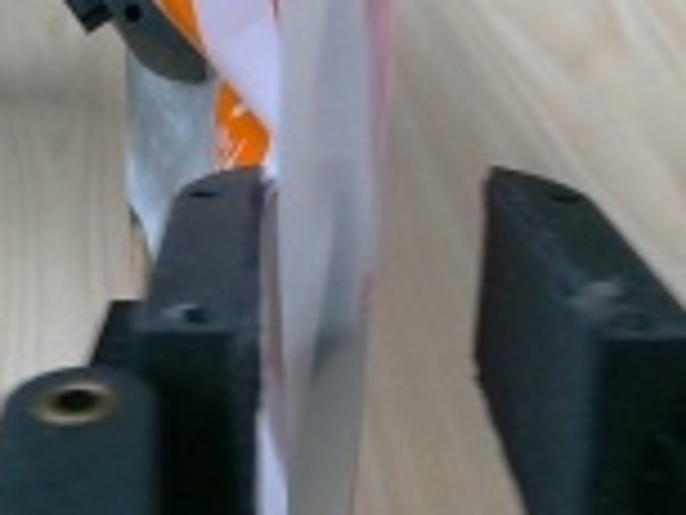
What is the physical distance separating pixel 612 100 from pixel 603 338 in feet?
0.742

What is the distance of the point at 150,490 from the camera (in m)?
0.061

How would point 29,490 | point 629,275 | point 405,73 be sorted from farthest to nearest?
point 405,73 → point 629,275 → point 29,490

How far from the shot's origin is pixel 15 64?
377 mm

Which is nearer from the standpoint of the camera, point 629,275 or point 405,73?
point 629,275

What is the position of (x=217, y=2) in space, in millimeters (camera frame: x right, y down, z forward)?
(-19, -38, 143)

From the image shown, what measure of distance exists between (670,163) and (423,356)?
0.285 feet

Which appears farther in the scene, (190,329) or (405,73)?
(405,73)

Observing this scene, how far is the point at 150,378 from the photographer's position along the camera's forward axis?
0.072 m

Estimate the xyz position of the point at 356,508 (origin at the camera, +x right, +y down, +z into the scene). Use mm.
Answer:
(3, 57, 229)

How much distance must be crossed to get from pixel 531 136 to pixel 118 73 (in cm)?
15.9

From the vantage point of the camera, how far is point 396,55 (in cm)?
32.5

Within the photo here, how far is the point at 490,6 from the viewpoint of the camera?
1.080ft

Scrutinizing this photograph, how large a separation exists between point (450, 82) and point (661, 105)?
6.4cm

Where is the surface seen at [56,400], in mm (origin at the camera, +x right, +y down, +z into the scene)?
(-21, 10, 70)

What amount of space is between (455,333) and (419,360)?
0.038ft

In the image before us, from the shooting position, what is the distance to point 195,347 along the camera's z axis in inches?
2.81

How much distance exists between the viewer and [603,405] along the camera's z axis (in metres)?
0.078

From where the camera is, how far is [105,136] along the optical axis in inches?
13.23

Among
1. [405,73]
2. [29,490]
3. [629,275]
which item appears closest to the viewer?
[29,490]

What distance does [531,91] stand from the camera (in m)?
0.299

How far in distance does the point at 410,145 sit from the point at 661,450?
224 millimetres
